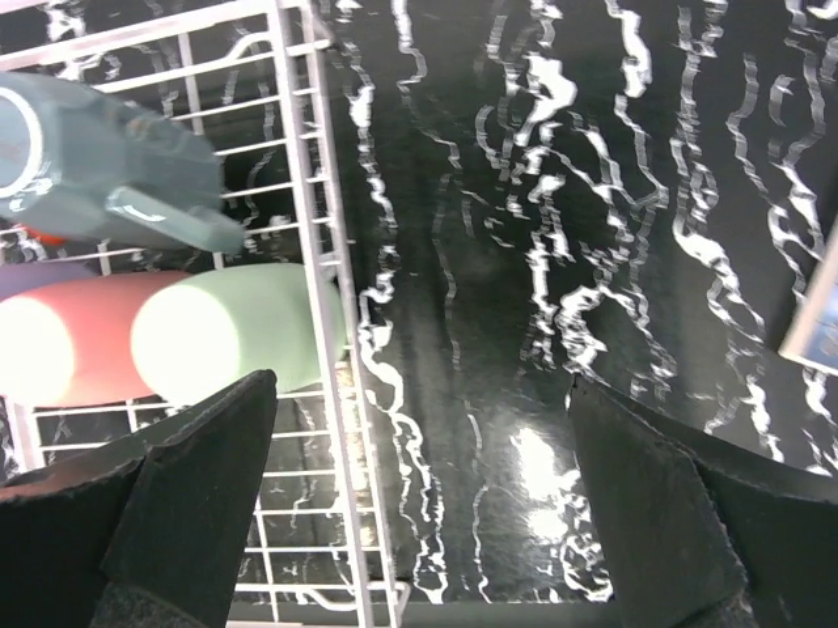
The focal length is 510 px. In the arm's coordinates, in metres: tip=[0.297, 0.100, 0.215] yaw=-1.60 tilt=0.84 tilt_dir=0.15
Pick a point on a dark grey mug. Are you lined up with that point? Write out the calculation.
Dark grey mug: pixel (94, 166)
Going straight down, the gripper lands at: (481, 334)
Error right in the picture: about -0.163 m
Error up in the picture: about 0.086 m
Picture right, in the arm's axes = (cos(yaw), sin(yaw)) = (cos(-1.60), sin(-1.60)) = (-0.029, -1.000)
Picture up, in the arm's axes = (-sin(yaw), cos(yaw)) = (1.000, -0.029)
Move = error right * picture right + error up * picture up = -0.163 * (-0.029, -1.000) + 0.086 * (1.000, -0.029) = (0.091, 0.161) m
Goal = tip + move = (0.297, 0.100) + (0.091, 0.161) = (0.388, 0.261) m
Distance to move = sqrt(0.091^2 + 0.161^2) = 0.185 m
Lined up (within 0.02 m)? 0.185 >= 0.02, so no
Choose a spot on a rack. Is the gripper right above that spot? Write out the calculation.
Rack: pixel (280, 42)
Going straight down, the gripper lands at: (481, 334)
Error right in the picture: about -0.085 m
Error up in the picture: about 0.148 m
Picture right, in the arm's axes = (cos(yaw), sin(yaw)) = (cos(-1.60), sin(-1.60)) = (-0.029, -1.000)
Picture up, in the arm's axes = (-sin(yaw), cos(yaw)) = (1.000, -0.029)
Move = error right * picture right + error up * picture up = -0.085 * (-0.029, -1.000) + 0.148 * (1.000, -0.029) = (0.150, 0.081) m
Goal = tip + move = (0.297, 0.100) + (0.150, 0.081) = (0.447, 0.181) m
Distance to move = sqrt(0.150^2 + 0.081^2) = 0.170 m
Lined up (within 0.02 m)? 0.170 >= 0.02, so no
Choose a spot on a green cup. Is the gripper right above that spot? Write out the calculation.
Green cup: pixel (219, 326)
Going straight down, the gripper lands at: (481, 334)
Error right in the picture: about -0.096 m
Error up in the picture: about 0.013 m
Picture right, in the arm's axes = (cos(yaw), sin(yaw)) = (cos(-1.60), sin(-1.60)) = (-0.029, -1.000)
Picture up, in the arm's axes = (-sin(yaw), cos(yaw)) = (1.000, -0.029)
Move = error right * picture right + error up * picture up = -0.096 * (-0.029, -1.000) + 0.013 * (1.000, -0.029) = (0.016, 0.096) m
Goal = tip + move = (0.297, 0.100) + (0.016, 0.096) = (0.313, 0.196) m
Distance to move = sqrt(0.016^2 + 0.096^2) = 0.097 m
Lined up (within 0.02 m)? 0.097 >= 0.02, so no
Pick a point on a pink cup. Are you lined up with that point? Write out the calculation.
Pink cup: pixel (66, 330)
Going straight down, the gripper lands at: (481, 334)
Error right in the picture: about -0.175 m
Error up in the picture: about 0.011 m
Picture right, in the arm's axes = (cos(yaw), sin(yaw)) = (cos(-1.60), sin(-1.60)) = (-0.029, -1.000)
Picture up, in the arm's axes = (-sin(yaw), cos(yaw)) = (1.000, -0.029)
Move = error right * picture right + error up * picture up = -0.175 * (-0.029, -1.000) + 0.011 * (1.000, -0.029) = (0.016, 0.175) m
Goal = tip + move = (0.297, 0.100) + (0.016, 0.175) = (0.313, 0.275) m
Distance to move = sqrt(0.016^2 + 0.175^2) = 0.176 m
Lined up (within 0.02 m)? 0.176 >= 0.02, so no
